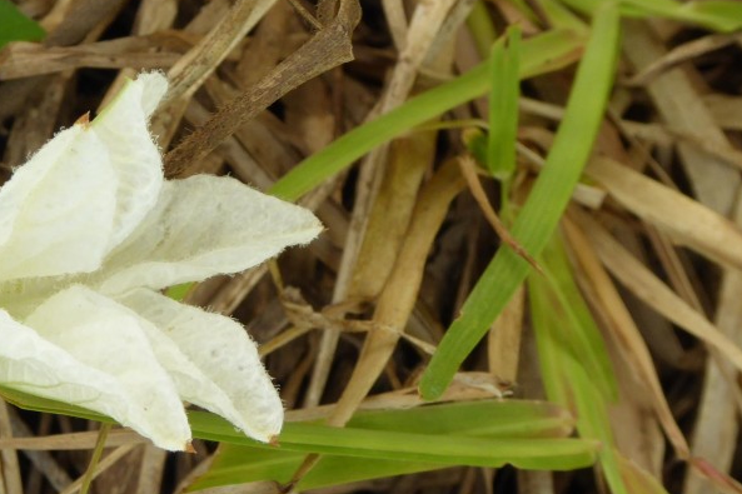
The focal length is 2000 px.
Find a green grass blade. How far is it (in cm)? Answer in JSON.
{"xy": [534, 206], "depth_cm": 18.6}
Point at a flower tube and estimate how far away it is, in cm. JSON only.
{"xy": [93, 284], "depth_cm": 14.7}
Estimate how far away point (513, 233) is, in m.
0.186
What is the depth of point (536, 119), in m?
0.207
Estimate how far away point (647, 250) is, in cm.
20.5
